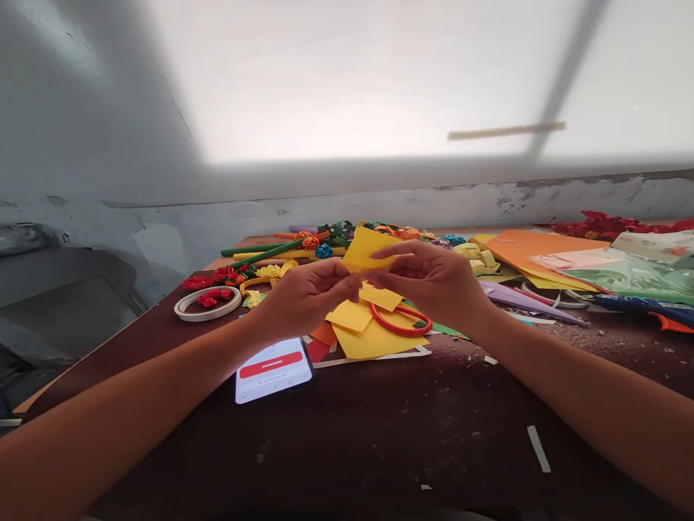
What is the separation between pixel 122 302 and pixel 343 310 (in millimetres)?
942

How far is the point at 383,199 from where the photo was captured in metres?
0.71

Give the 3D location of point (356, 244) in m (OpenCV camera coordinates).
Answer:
(0.010, -0.021, 0.221)

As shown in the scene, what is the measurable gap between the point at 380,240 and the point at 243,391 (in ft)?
0.74

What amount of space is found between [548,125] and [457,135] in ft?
0.73

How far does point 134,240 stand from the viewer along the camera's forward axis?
0.78 m

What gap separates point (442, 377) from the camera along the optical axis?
223 mm

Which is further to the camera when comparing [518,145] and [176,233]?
[176,233]

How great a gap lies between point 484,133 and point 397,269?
630mm

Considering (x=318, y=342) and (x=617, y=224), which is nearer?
(x=318, y=342)

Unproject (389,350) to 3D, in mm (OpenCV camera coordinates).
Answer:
(48, 132, 251)

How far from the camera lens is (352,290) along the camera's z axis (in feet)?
0.74

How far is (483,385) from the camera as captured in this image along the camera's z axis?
21.6 centimetres

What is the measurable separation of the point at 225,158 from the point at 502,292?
75.8cm

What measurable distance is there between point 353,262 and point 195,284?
0.32 metres

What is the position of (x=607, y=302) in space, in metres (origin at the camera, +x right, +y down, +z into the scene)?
(0.341, 0.073, 0.288)

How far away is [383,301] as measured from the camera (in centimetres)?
32.9

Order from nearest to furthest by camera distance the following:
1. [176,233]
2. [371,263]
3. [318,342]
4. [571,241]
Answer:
[371,263] < [318,342] < [571,241] < [176,233]

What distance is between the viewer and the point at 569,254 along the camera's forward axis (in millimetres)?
441

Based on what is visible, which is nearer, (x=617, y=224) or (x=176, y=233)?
(x=617, y=224)

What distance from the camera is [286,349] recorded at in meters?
0.26

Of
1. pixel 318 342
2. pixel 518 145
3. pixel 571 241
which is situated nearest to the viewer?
pixel 318 342

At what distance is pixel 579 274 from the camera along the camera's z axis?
37.5 centimetres
